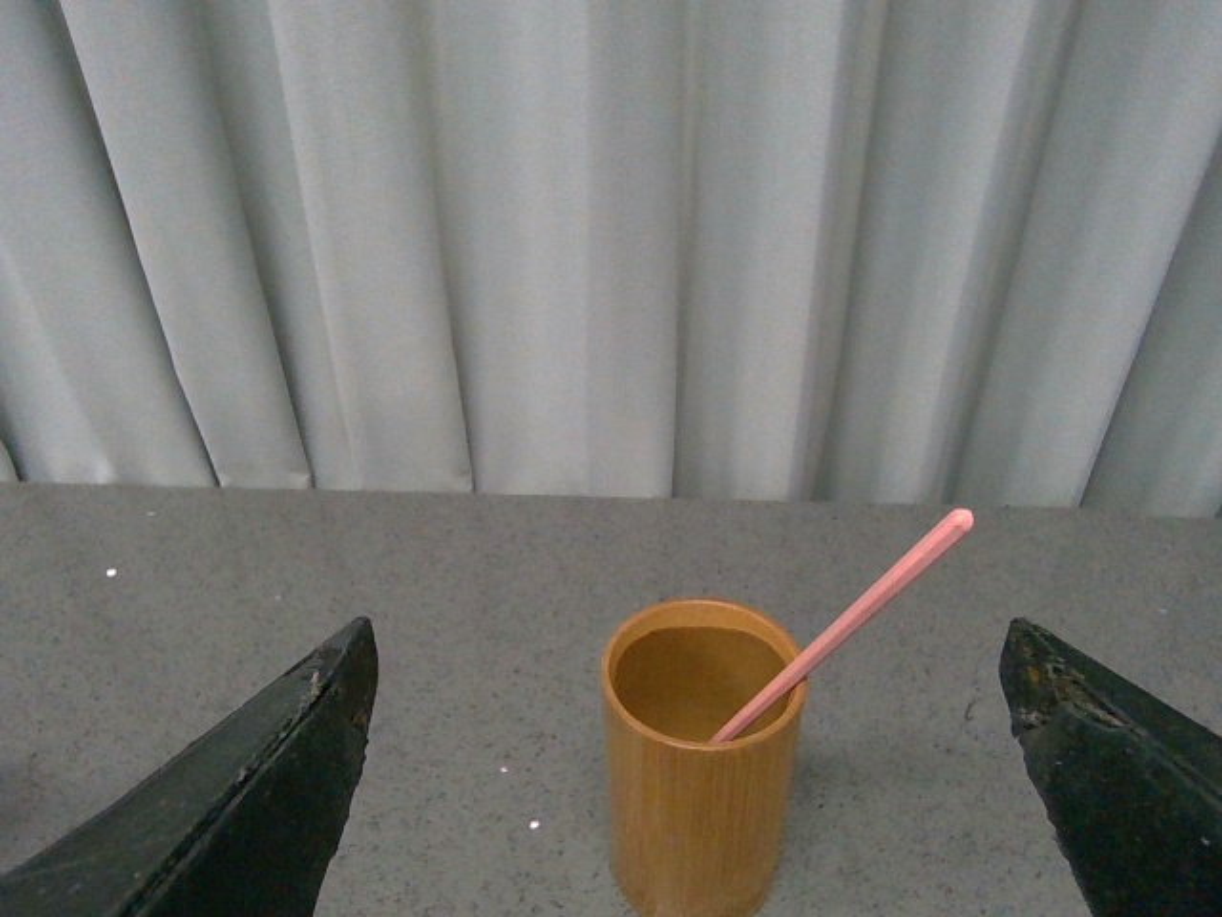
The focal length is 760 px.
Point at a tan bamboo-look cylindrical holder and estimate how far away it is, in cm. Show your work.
Location: (697, 807)
Opposite edges: (608, 757), (793, 757)
Span in pixels = 793 - 608 = 185 px
Real span ~ 7.3 cm
Distance from the camera = focal length * real span / span in pixels = 760 * 7.3 / 185 = 30.0 cm
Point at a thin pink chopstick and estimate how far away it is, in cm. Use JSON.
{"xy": [957, 524], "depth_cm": 24.6}
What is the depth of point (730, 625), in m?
0.337
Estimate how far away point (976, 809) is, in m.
0.391
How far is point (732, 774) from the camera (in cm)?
28.3
